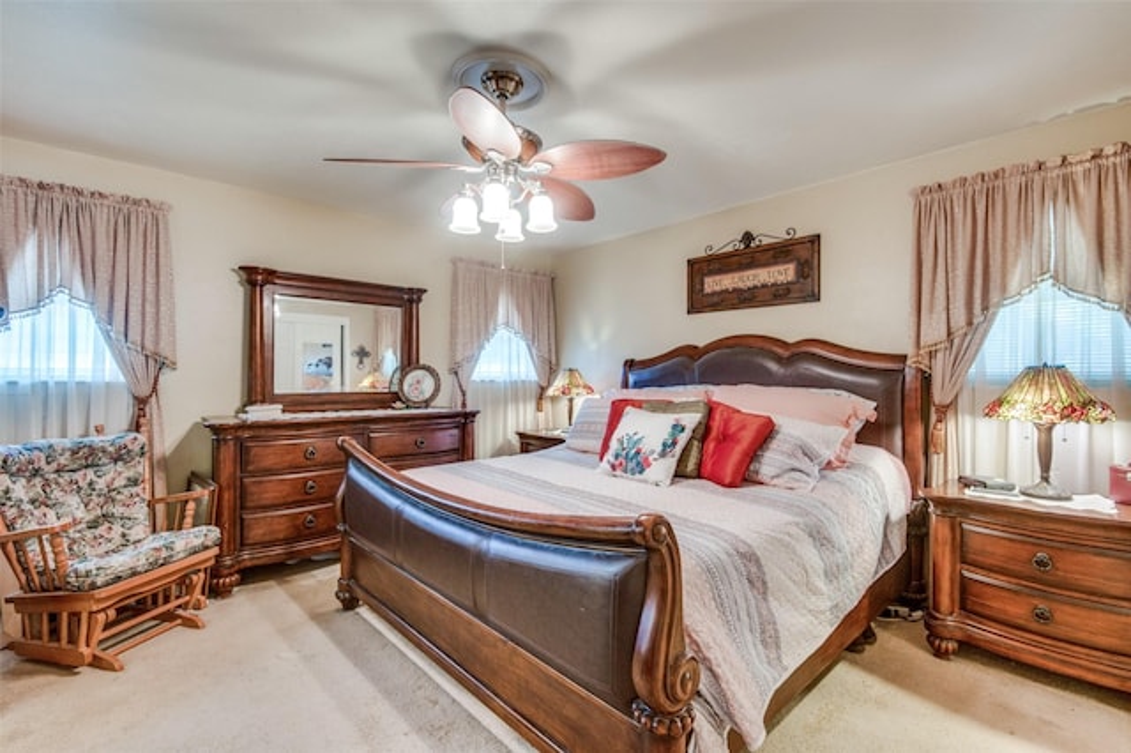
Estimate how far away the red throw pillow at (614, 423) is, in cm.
295.3
